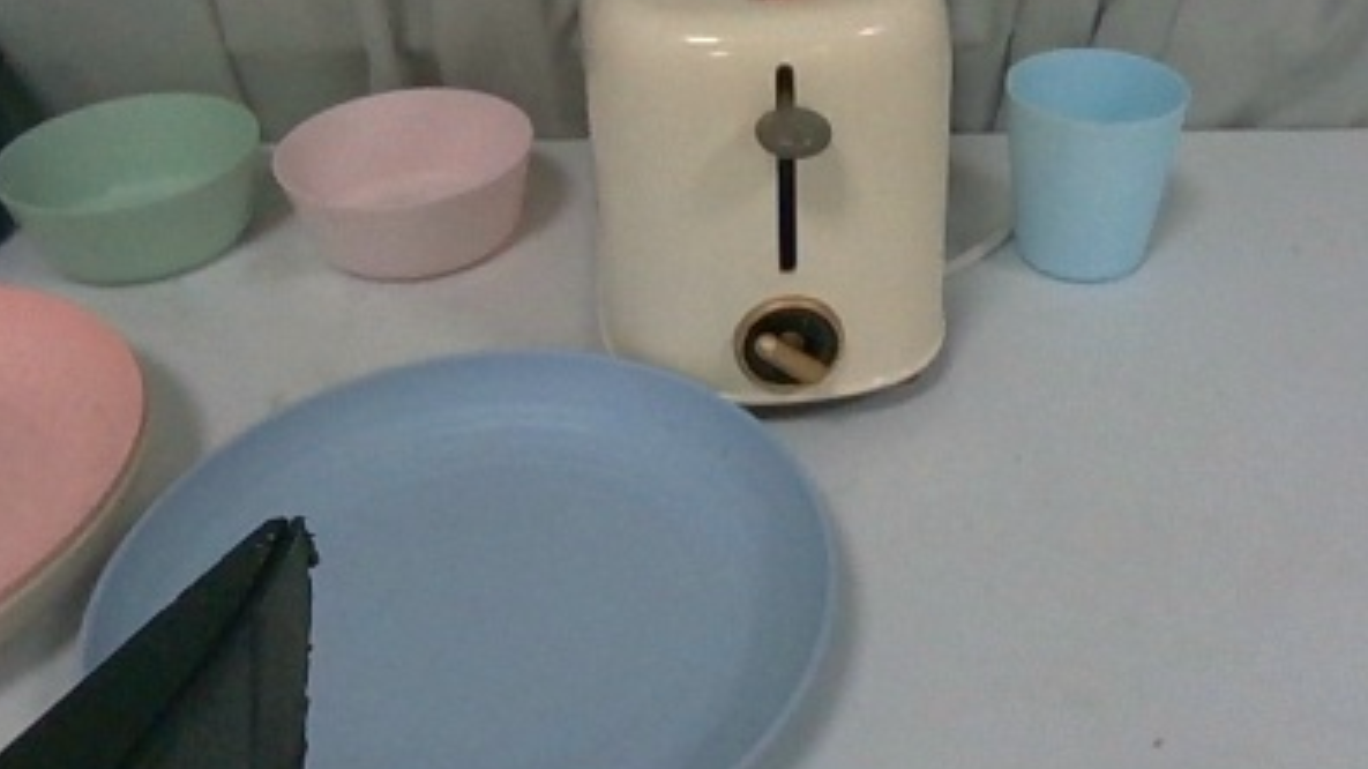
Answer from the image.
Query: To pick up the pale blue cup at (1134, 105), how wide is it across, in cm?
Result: 6.5 centimetres
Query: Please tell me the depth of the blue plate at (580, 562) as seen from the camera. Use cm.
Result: 45.7 centimetres
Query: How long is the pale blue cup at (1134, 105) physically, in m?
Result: 0.102 metres
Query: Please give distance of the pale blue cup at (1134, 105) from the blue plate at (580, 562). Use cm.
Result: 31.7 centimetres
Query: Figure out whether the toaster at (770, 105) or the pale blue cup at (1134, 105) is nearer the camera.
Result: The toaster
